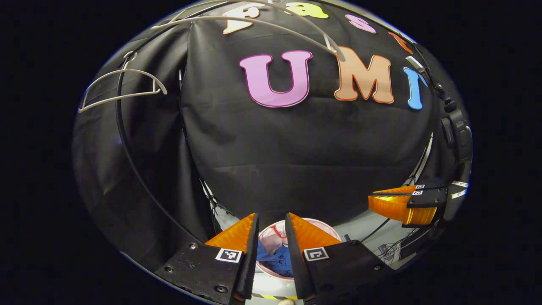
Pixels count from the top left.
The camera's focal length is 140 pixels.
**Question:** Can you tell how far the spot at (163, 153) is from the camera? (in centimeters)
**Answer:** 46.9

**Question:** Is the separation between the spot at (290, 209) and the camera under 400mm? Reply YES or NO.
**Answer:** NO

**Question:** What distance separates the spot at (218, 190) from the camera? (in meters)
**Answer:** 0.750

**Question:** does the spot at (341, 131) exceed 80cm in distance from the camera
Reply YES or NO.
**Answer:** NO

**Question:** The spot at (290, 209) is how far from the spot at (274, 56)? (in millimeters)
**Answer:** 894

